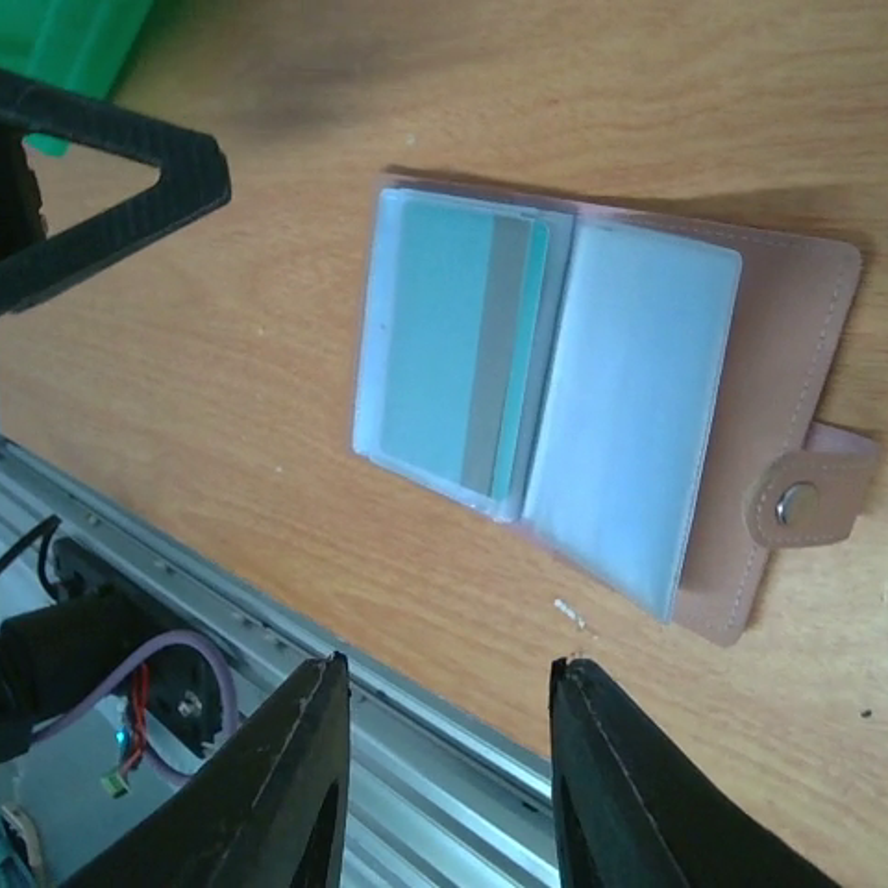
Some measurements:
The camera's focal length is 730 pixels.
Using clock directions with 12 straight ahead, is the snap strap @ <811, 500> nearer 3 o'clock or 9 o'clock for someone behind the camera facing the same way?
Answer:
3 o'clock.
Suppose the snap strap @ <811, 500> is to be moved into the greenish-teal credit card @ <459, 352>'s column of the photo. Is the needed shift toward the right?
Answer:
No.
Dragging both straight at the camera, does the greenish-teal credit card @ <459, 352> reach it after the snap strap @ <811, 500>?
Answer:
Yes.
